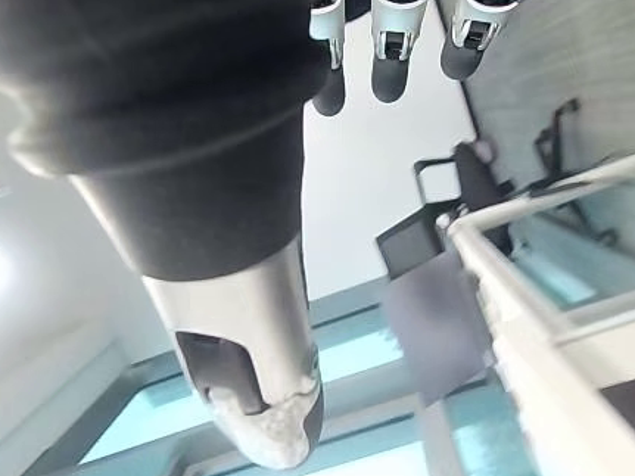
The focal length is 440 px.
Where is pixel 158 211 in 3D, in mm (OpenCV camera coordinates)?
(-24, -4, 68)

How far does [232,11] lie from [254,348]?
0.061 meters

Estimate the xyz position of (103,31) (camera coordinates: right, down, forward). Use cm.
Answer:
(-2.3, -2.2, 4.8)

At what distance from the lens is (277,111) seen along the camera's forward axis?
0.063m

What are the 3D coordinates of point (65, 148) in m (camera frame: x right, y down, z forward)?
(-0.031, -0.011, 0.056)

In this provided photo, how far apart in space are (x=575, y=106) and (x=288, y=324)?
1.731 metres

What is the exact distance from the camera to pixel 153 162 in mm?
60

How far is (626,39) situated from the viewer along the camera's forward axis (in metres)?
1.155

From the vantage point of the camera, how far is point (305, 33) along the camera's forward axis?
0.062m

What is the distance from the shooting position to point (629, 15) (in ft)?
3.658

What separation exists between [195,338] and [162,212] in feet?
0.102

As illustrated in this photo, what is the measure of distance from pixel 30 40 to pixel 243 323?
5.6 centimetres

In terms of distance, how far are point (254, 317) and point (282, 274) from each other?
0.010 m

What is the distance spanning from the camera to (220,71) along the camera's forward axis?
0.057m

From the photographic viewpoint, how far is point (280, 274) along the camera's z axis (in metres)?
0.084

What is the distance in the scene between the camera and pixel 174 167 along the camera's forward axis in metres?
0.062

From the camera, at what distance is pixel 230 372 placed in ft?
0.303
